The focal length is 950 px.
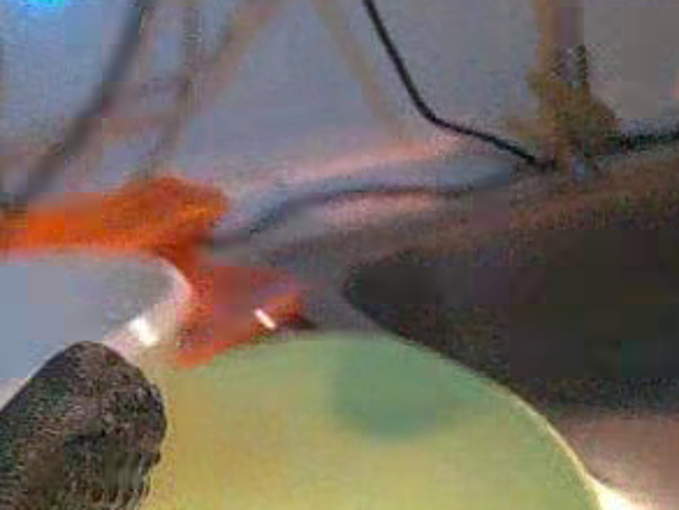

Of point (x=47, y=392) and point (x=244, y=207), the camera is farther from point (x=244, y=207).
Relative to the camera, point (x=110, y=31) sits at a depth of 21.8 inches.
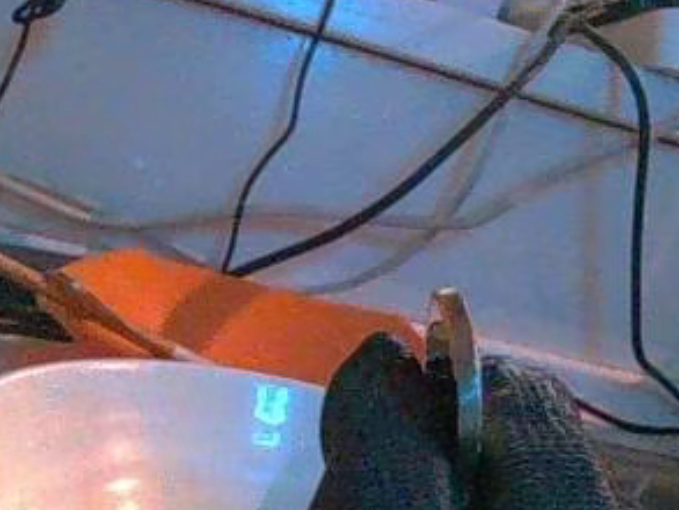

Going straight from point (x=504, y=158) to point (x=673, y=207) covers 4.6 inches.
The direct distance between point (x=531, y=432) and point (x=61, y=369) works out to 7.5 inches.
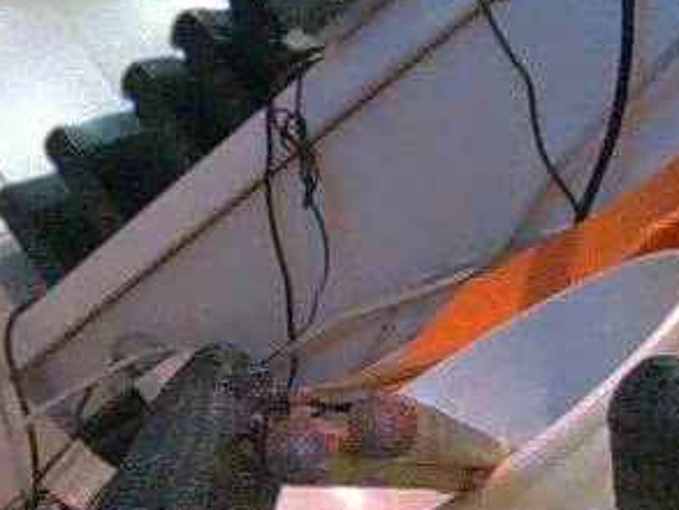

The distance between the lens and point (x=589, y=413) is 7.0 inches.
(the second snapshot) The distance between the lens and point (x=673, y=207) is 23.4 inches.
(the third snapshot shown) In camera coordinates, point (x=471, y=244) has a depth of 24.0 inches.
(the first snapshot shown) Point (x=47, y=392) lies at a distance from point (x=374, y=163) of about 21.6 inches.
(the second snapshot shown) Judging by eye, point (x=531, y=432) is 3.1 inches from the camera.
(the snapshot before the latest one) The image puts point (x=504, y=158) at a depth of 22.5 inches.
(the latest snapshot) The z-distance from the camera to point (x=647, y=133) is 21.7 inches.
